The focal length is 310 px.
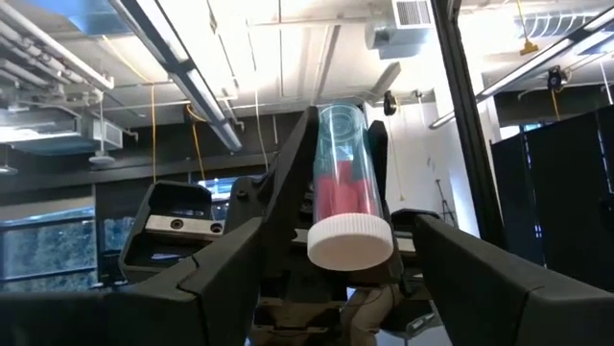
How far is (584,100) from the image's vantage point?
481.5 cm

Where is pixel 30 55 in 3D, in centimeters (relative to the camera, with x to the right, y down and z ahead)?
(-242.8, -104.8, 267.2)

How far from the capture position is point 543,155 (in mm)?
2449

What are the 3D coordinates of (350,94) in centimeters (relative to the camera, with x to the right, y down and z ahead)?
(59.6, -119.8, 457.3)

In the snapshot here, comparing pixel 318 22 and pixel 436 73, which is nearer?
pixel 318 22

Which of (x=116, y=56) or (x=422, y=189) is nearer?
(x=116, y=56)

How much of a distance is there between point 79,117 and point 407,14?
13.074ft

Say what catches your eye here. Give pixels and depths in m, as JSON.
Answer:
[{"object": "red-pill bottle", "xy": [347, 196], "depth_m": 0.100}]

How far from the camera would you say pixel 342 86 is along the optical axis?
14.161 ft

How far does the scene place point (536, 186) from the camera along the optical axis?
2510 millimetres

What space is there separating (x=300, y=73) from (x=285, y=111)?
918 mm

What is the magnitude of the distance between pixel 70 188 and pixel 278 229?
5.407 metres

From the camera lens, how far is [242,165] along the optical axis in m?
4.649

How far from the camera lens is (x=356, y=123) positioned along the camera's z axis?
0.124 metres

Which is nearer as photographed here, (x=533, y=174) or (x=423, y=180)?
(x=533, y=174)

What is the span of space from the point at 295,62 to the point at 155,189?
12.170ft

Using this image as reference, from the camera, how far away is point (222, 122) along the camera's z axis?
3.142m

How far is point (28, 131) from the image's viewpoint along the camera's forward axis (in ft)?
12.079
